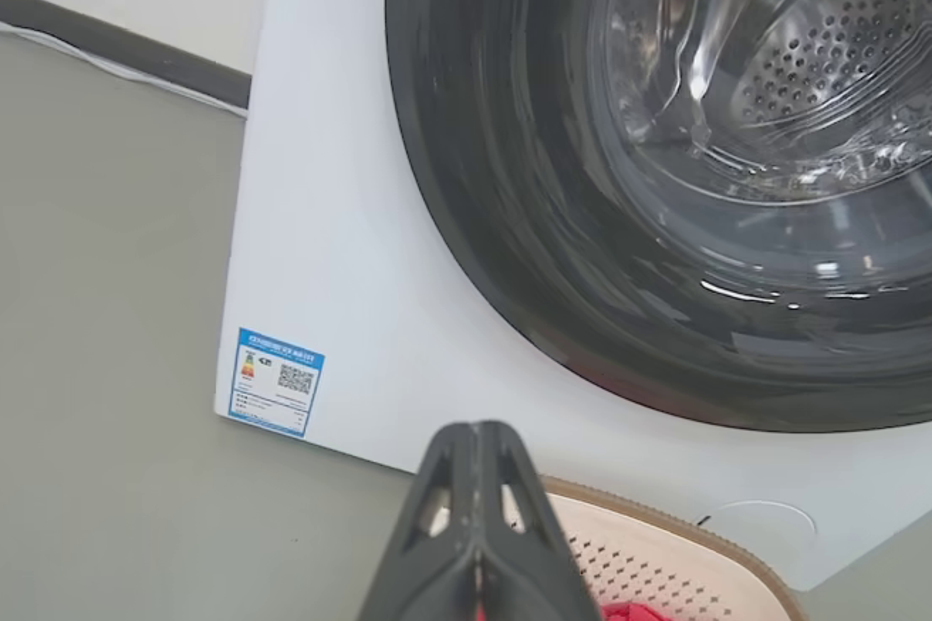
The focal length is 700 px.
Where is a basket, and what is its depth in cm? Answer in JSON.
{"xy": [655, 563], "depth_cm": 61.0}
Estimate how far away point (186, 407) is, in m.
0.674
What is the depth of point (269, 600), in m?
0.573
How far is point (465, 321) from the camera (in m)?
0.525
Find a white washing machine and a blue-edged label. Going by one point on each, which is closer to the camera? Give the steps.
White washing machine: at (763, 144), depth ≈ 45.1 cm
Blue-edged label: at (277, 368), depth ≈ 57.1 cm
Comparison: 45.1 < 57.1
Answer: white washing machine
